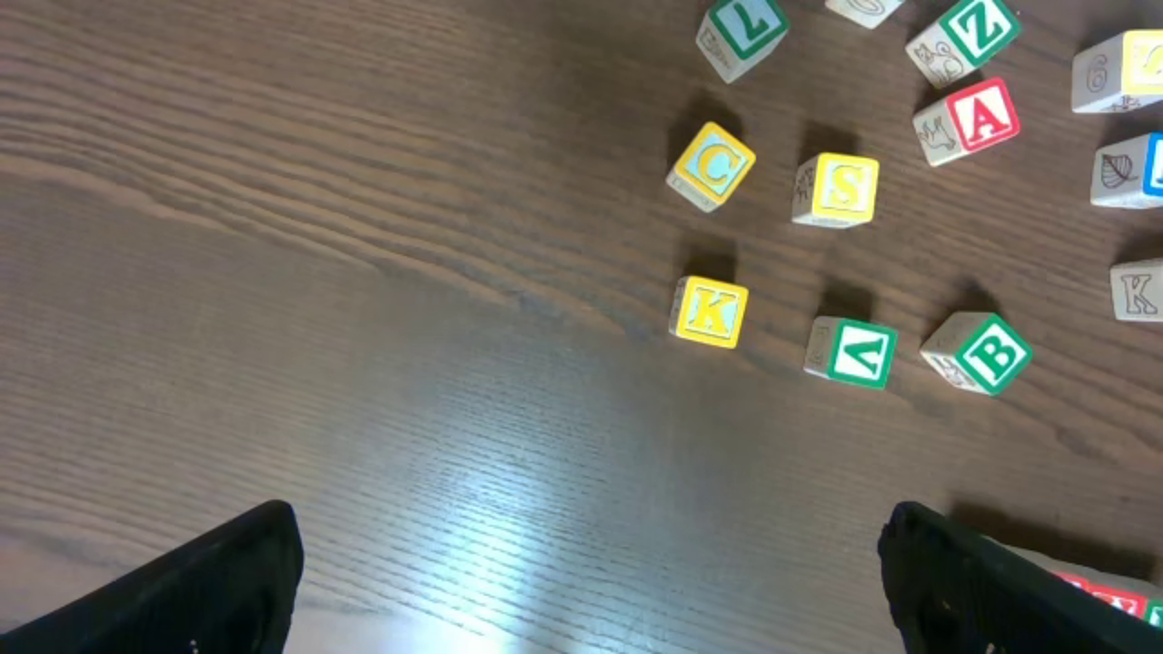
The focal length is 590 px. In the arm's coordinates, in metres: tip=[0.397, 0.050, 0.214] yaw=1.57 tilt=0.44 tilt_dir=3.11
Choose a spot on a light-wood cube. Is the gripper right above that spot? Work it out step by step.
Light-wood cube: pixel (974, 351)
Where the gripper would land: (576, 383)
Error right in the picture ~ 0.195 m
Error up in the picture ~ 0.021 m
Picture right, in the arm's axes = (cos(yaw), sin(yaw)) = (cos(1.57), sin(1.57)) = (0.001, 1.000)
Picture up, in the arm's axes = (-sin(yaw), cos(yaw)) = (-1.000, 0.001)
Move = error right * picture right + error up * picture up = 0.195 * (0.001, 1.000) + 0.021 * (-1.000, 0.001) = (-0.021, 0.195) m
Goal = tip + move = (0.397, 0.050) + (-0.021, 0.195) = (0.376, 0.245) m
Length of the move = sqrt((-0.021)**2 + 0.195**2) = 0.196 m
Lined up (within 0.02 m)? 0.196 >= 0.02, so no
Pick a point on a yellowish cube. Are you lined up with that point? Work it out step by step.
Yellowish cube: pixel (709, 309)
Where the gripper would land: (576, 383)
Error right in the picture ~ 0.064 m
Error up in the picture ~ 0.040 m
Picture right, in the arm's axes = (cos(yaw), sin(yaw)) = (cos(1.57), sin(1.57)) = (0.001, 1.000)
Picture up, in the arm's axes = (-sin(yaw), cos(yaw)) = (-1.000, 0.001)
Move = error right * picture right + error up * picture up = 0.064 * (0.001, 1.000) + 0.040 * (-1.000, 0.001) = (-0.040, 0.064) m
Goal = tip + move = (0.397, 0.050) + (-0.040, 0.064) = (0.357, 0.114) m
Length of the move = sqrt((-0.040)**2 + 0.064**2) = 0.075 m
Lined up (within 0.02 m)? 0.075 >= 0.02, so no
